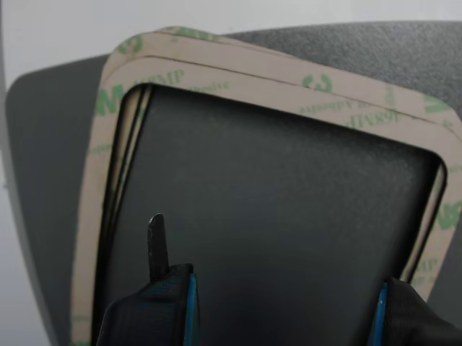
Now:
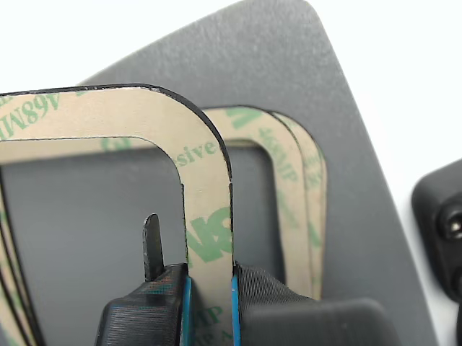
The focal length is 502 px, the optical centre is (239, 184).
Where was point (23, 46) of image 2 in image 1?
out of view
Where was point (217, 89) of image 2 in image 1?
[411, 74]
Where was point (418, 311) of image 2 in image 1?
out of view
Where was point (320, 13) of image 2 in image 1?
out of view
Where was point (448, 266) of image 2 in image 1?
out of view
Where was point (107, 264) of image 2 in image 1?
[231, 197]
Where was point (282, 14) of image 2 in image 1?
out of view
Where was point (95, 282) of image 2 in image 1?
[209, 212]
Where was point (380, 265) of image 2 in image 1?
out of view
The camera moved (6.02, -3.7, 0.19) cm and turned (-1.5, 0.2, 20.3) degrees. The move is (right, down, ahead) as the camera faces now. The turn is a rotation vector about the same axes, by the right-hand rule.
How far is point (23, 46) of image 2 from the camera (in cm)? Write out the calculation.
In image 1: out of view, so can't triangulate
Estimated depth ≈ 19.1 cm
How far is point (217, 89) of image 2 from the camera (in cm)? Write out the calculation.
In image 1: (411, 74)
Lens distortion: too large to triangulate
Estimated depth ≈ 19.4 cm
